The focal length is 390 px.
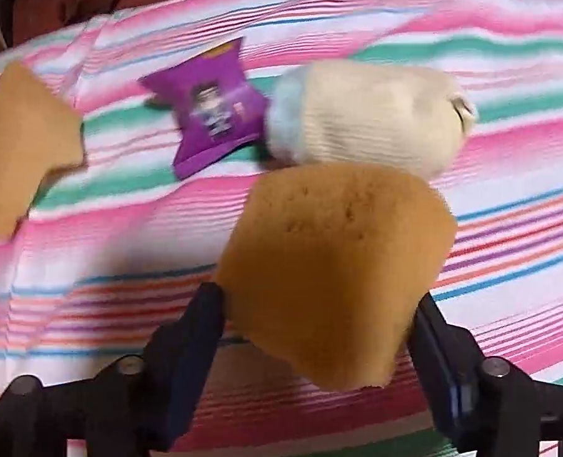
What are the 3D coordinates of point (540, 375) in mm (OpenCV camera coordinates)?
(94, 58, 111)

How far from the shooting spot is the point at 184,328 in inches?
3.73

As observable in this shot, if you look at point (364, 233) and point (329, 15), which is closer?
point (364, 233)

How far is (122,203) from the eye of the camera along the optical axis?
0.556ft

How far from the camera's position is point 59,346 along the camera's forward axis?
0.140m

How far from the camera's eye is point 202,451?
11.9 cm

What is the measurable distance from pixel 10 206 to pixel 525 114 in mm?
266

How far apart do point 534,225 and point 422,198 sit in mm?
80

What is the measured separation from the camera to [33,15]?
568 mm

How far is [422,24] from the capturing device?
0.186 m

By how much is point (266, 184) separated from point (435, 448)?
4.27 inches

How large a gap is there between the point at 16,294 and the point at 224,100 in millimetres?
139

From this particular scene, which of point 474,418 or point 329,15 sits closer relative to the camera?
point 474,418

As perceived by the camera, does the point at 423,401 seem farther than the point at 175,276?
No

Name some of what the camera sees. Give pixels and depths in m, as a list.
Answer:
- tan sponge wedge (338, 271): 0.096 m

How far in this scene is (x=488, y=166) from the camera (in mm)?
151

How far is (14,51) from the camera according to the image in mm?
281

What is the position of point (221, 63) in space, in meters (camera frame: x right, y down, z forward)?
(-0.028, -0.073, 0.159)
